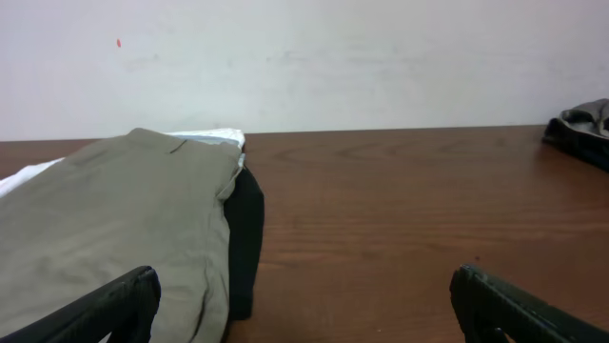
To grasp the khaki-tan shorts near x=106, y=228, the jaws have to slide left.
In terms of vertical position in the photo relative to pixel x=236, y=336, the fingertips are further up.
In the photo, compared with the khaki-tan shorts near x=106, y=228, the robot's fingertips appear lower.
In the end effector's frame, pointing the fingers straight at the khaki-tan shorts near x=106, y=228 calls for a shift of 22 centimeters to the left and 13 centimeters down.
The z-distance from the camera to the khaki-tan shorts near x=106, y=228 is 33 centimeters.
